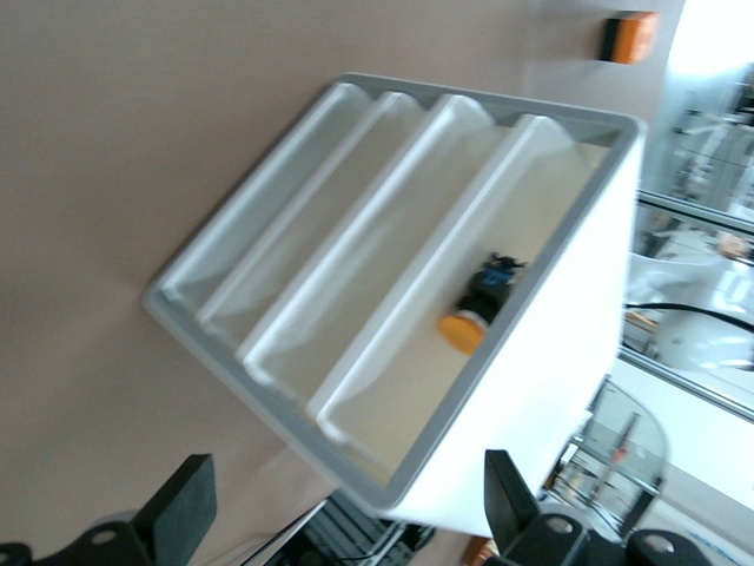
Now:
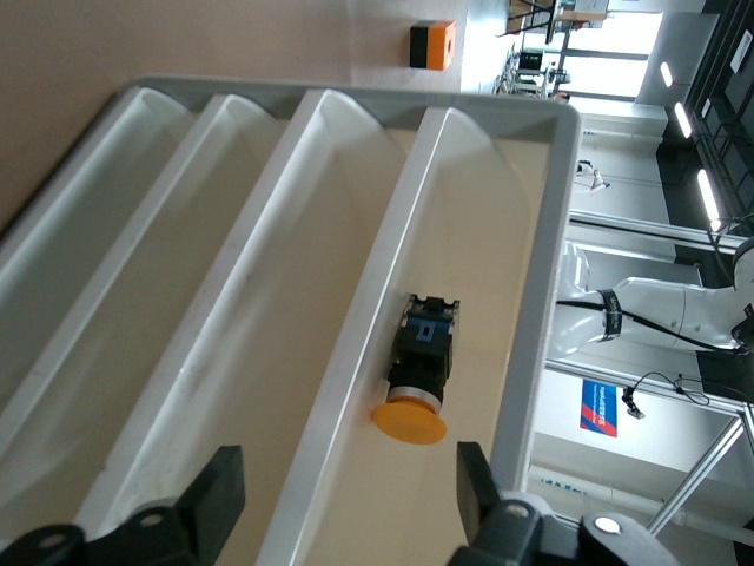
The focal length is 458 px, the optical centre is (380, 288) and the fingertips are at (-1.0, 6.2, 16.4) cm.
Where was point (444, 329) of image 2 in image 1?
[505, 279]
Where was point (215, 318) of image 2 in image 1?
[349, 237]
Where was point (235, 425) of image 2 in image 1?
[353, 309]
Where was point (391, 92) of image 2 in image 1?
[509, 99]
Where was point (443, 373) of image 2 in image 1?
[494, 309]
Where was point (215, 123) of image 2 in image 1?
[380, 110]
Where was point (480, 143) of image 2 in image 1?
[565, 143]
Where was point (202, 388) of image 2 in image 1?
[335, 279]
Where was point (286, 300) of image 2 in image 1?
[402, 237]
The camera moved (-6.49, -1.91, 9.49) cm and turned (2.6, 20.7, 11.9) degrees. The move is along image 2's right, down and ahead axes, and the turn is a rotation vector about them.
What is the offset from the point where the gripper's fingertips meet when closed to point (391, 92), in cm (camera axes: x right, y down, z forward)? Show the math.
In image 1: (509, 99)
Lens distortion: small
With the camera's turn undone = (509, 99) rotated by (-2.6, -20.7, -11.9) degrees = (303, 122)
Parallax in x = 303 − 391 = -88 px
Pixels from centre = 303 − 380 = -77 px
Depth = (focal length × move right − pixels from centre × move ahead) / parallax = (458 × (-6.49) − (-77) × 9.49) / (-88) = (-2972.42 − (-730.73)) / (-88) = -2241.69 / (-88) = 25.5 cm
Right of the camera = (x − centre x) × depth / focal length = (391 − 380) × 25.5 / 458 = 0.6 cm
Down from the camera = (y − centre y) × depth / focal length = (92 − 288) × 25.5 / 458 = -10.9 cm
From the fingertips = (right, down, depth) − fingertips = (0.6, -10.9, 25.5) − (-1.0, 6.2, 16.4) = (1.6, -17.1, 9.1) cm
Between the fingers? no
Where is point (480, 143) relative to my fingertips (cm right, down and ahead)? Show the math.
In image 1: (565, 143)
Lens distortion: small
With the camera's turn undone = (565, 143) rotated by (-2.6, -20.7, -11.9) degrees = (362, 158)
Parallax in x = 362 − 480 = -118 px
Pixels from centre = 362 − 380 = -18 px
Depth = (focal length × move right − pixels from centre × move ahead) / parallax = (458 × (-6.49) − (-18) × 9.49) / (-118) = (-2972.42 − (-170.82)) / (-118) = -2801.6 / (-118) = 23.7 cm
Right of the camera = (x − centre x) × depth / focal length = (480 − 380) × 23.7 / 458 = 5.2 cm
Down from the camera = (y − centre y) × depth / focal length = (143 − 288) × 23.7 / 458 = -7.5 cm
From the fingertips = (right, down, depth) − fingertips = (5.2, -7.5, 23.7) − (-1.0, 6.2, 16.4) = (6.2, -13.7, 7.3) cm
Between the fingers? no
